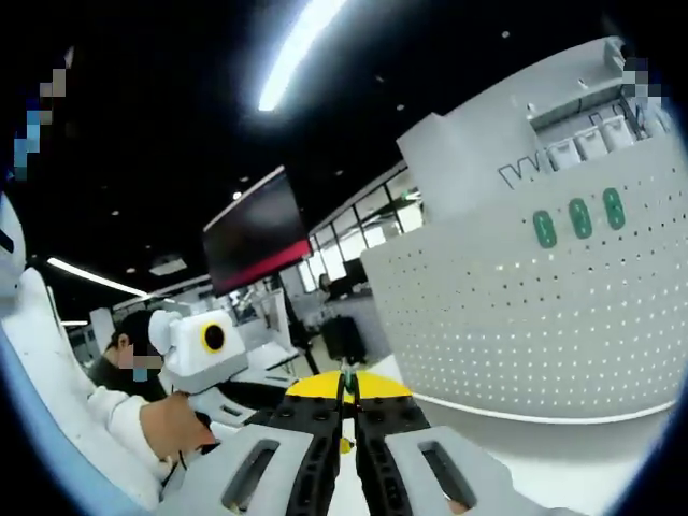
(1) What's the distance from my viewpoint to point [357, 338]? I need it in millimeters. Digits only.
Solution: 2864
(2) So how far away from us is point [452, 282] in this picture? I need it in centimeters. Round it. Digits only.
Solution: 33
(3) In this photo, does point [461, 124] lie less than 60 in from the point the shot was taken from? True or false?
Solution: False.
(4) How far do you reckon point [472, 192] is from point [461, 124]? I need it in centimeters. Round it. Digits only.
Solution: 93
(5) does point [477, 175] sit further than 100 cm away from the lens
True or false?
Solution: True.
